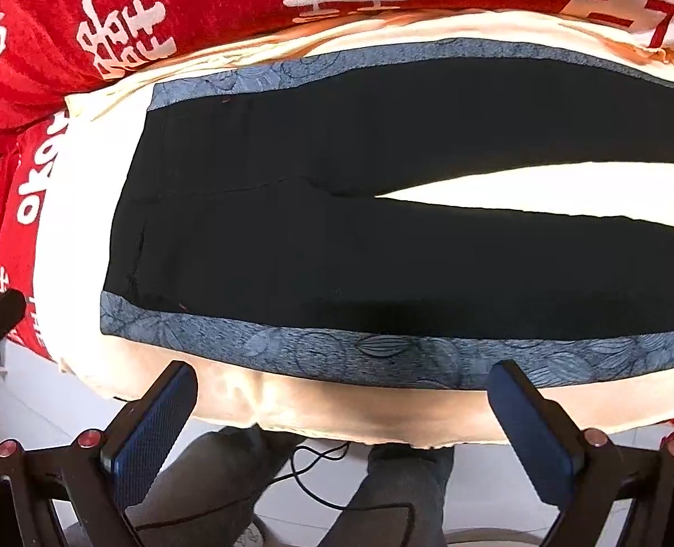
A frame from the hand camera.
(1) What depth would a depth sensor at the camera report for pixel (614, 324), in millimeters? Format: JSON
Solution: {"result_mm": 247}
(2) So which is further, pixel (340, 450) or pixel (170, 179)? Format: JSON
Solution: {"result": "pixel (340, 450)"}
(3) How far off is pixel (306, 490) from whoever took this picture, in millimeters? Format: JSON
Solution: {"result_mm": 817}
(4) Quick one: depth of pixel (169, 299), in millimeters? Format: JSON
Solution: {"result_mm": 352}
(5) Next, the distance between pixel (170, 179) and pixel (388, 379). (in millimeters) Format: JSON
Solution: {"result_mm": 338}
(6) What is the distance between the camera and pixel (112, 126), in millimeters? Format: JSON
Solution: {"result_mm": 447}
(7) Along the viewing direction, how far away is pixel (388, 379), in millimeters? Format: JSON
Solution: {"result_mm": 303}
